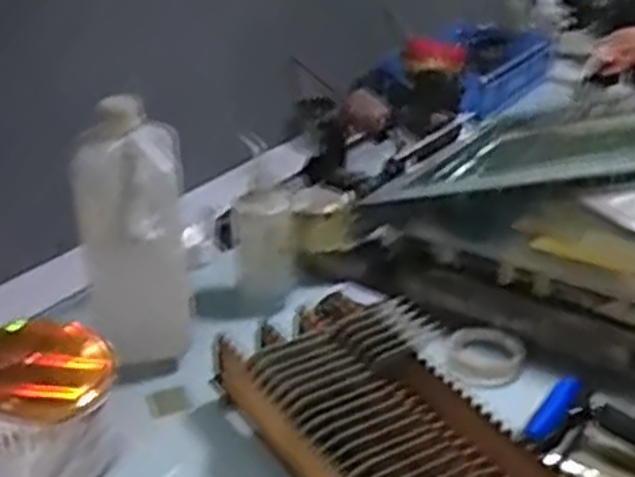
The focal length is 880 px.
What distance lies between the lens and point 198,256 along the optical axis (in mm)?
1278

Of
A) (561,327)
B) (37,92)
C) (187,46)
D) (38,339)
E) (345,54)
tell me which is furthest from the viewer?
(345,54)

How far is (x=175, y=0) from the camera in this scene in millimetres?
1603

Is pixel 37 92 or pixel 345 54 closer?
pixel 37 92

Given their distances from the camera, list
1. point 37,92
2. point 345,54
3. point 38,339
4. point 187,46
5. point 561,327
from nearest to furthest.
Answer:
point 38,339
point 561,327
point 37,92
point 187,46
point 345,54

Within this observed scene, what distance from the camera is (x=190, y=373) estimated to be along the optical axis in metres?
1.045

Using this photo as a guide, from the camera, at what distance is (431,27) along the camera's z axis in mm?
2354

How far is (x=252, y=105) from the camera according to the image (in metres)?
2.002

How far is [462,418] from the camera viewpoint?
0.831m

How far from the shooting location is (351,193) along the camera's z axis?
3.963 feet

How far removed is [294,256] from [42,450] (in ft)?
1.420

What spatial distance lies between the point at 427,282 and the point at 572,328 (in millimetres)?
198

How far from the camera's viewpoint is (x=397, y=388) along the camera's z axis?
2.815ft

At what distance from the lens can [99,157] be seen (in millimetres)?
932

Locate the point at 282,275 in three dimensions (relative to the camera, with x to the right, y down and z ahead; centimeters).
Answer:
(-4.7, 5.0, 117.4)

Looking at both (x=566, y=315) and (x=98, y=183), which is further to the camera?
(x=566, y=315)

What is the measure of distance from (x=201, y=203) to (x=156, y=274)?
41.1 centimetres

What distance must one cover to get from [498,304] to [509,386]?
164mm

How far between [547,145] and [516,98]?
25.11 inches

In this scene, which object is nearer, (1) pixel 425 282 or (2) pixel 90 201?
(2) pixel 90 201

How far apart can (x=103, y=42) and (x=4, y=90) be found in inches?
10.63

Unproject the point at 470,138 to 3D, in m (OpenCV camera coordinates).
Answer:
(0.229, -0.149, 1.311)

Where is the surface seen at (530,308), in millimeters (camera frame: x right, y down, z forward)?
(277, 91, 1140)
